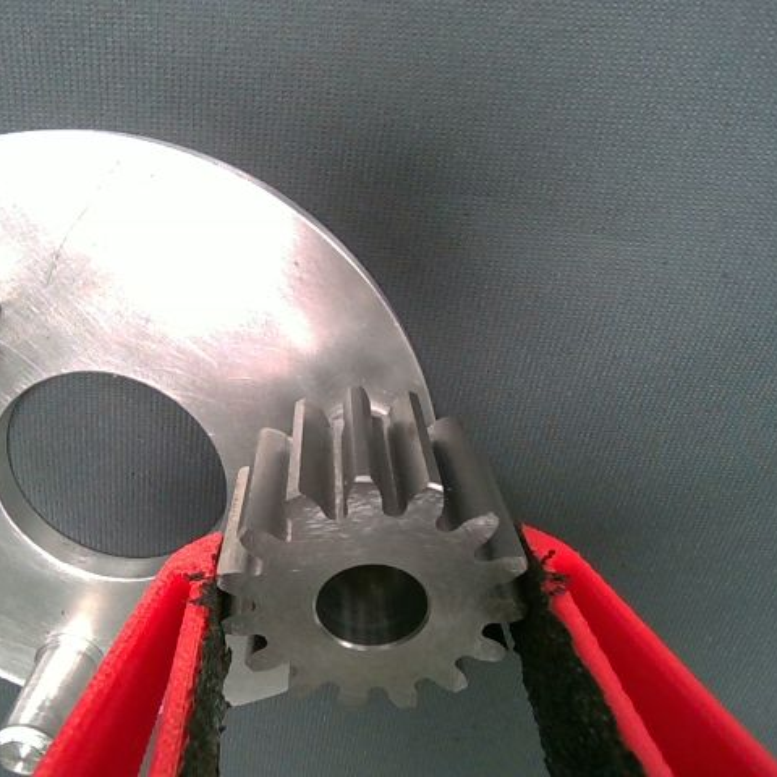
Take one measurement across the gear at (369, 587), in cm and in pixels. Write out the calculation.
Physical size ≈ 4.2 cm
Opposite edges: (358, 701), (387, 413)
Apparent size = √((387 - 358)² + (701 - 413)²) = 289 px
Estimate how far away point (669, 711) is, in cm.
6.3
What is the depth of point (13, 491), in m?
0.138
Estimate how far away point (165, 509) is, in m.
0.139
